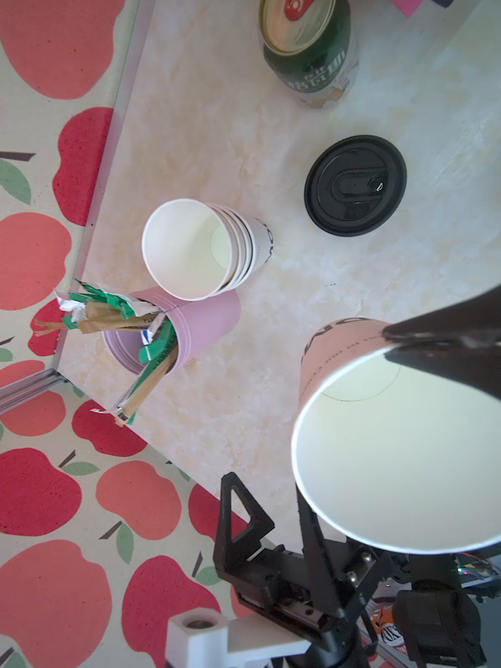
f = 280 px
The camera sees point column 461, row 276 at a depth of 33.2 cm.
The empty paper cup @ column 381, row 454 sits 14.1 cm from the camera.
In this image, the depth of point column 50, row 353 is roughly 65.8 cm.
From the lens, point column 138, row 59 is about 37.9 cm away.
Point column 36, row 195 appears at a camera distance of 41.0 cm.
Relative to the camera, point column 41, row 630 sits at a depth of 39.2 cm.
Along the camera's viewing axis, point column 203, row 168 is 38.6 cm out.
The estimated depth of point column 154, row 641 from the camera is 44.2 cm.
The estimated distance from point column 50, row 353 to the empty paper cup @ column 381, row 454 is 72.9 cm.
